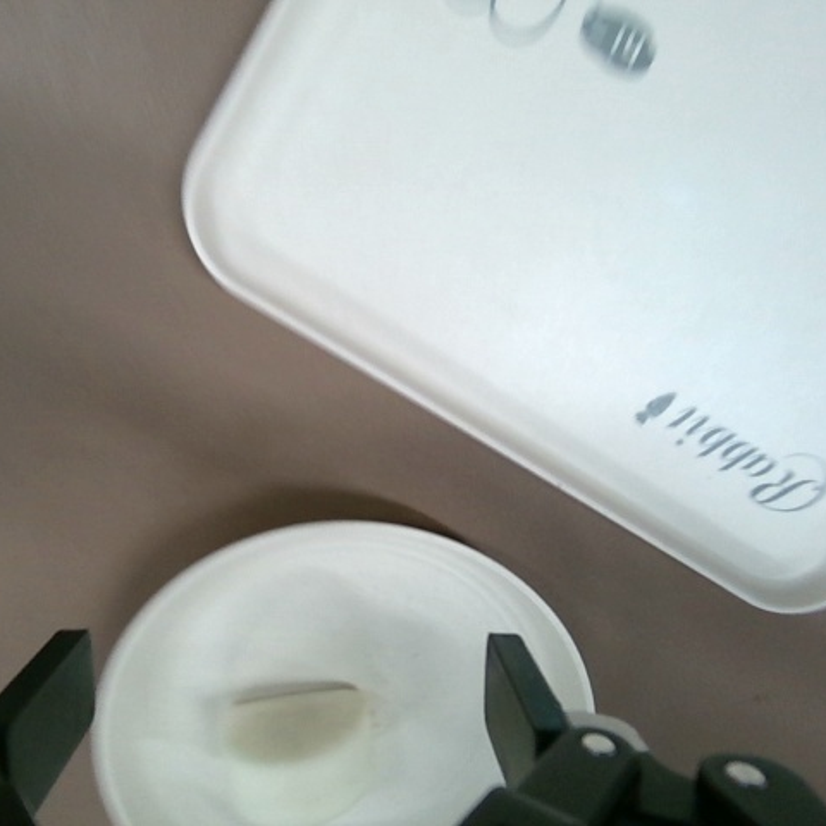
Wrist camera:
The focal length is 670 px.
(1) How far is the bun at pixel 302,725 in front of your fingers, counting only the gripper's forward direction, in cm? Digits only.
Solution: 11
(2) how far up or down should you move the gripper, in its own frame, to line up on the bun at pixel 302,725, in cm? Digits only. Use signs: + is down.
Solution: 7
